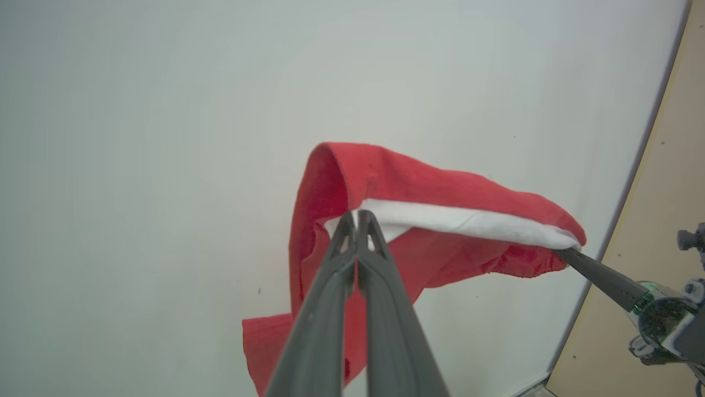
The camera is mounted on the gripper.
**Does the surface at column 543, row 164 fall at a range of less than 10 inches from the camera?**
No.

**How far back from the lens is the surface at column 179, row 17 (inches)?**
9.8 inches.

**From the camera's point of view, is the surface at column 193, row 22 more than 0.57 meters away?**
No.

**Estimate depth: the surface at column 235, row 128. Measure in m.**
0.294 meters.

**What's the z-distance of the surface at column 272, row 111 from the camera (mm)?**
308 millimeters.

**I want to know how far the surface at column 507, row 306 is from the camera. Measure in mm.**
651 millimeters.

